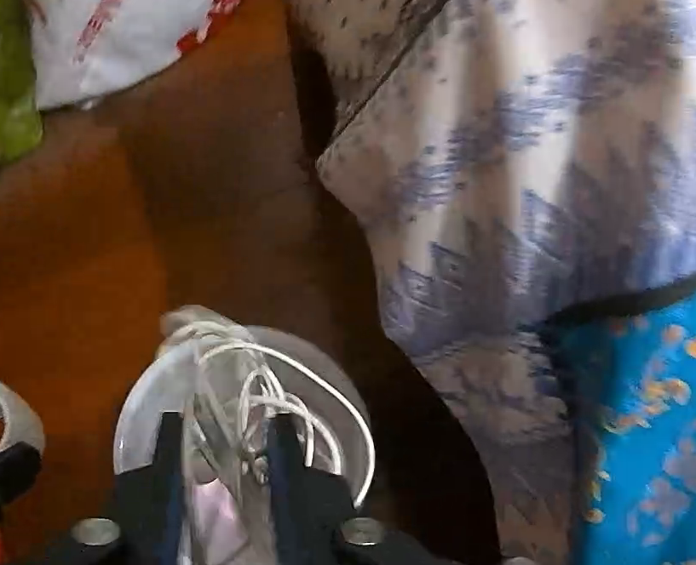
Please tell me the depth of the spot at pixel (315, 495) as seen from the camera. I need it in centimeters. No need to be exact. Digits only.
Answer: 9
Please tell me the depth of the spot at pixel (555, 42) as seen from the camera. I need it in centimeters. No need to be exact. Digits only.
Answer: 14
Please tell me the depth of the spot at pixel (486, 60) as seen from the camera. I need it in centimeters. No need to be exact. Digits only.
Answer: 15
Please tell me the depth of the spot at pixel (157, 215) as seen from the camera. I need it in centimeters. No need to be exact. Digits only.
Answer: 62
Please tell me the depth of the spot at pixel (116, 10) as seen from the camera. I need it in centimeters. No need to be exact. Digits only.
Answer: 58
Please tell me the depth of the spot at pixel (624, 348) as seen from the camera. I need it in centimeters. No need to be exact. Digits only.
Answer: 14
